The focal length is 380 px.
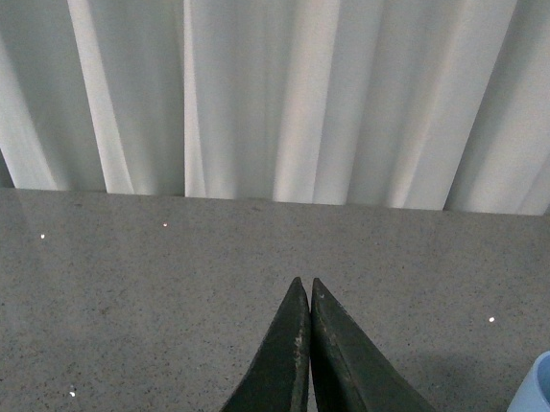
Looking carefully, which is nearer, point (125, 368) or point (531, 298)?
point (125, 368)

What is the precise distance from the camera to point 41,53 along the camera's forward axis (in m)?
0.535

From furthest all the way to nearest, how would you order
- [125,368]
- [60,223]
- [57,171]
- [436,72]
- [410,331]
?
1. [57,171]
2. [60,223]
3. [436,72]
4. [410,331]
5. [125,368]

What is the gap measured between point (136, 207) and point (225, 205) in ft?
0.467

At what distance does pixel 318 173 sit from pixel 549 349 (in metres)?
0.367

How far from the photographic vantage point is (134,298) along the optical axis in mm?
442

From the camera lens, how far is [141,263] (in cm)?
49.7

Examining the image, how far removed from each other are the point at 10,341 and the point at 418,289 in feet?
1.517

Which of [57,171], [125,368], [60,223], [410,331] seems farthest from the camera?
[57,171]

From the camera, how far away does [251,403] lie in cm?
5.9

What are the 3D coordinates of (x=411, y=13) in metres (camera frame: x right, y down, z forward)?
(0.175, -0.247, 0.496)

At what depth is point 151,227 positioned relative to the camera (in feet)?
1.861

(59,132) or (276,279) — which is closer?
(276,279)

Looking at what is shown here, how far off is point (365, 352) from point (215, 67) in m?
0.504

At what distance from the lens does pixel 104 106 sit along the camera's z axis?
1.770 feet

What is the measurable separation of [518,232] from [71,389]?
2.083ft

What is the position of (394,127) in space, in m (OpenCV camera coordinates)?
(0.181, -0.119, 0.589)

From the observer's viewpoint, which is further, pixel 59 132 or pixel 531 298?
pixel 59 132

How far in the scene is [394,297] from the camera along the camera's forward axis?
18.27 inches

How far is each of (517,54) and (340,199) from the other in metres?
0.315

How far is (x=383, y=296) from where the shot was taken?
1.524ft

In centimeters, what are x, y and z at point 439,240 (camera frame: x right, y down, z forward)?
(24.3, 5.2, 57.2)

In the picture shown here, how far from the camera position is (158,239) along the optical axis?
545mm
